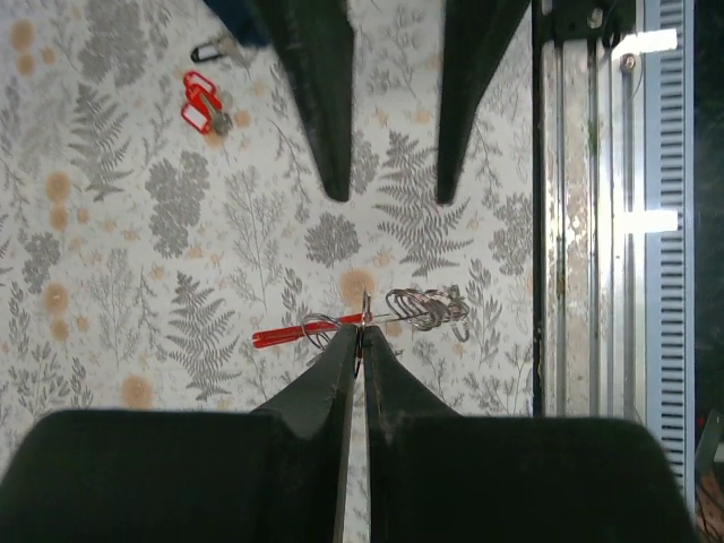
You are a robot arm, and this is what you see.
What's the 3D distance pixel (x=455, y=113) to pixel (x=472, y=450)?
My estimate is 9.1cm.

what depth is pixel (x=585, y=315) at
It's roughly 42.3cm from the lens.

How far does pixel (x=704, y=50) lie from the point of view of this shot?
That's 39.8cm.

As seen in the photo, which lies farther from the camera: pixel (x=472, y=450) or pixel (x=455, y=113)?
Pixel (x=455, y=113) lies farther out.

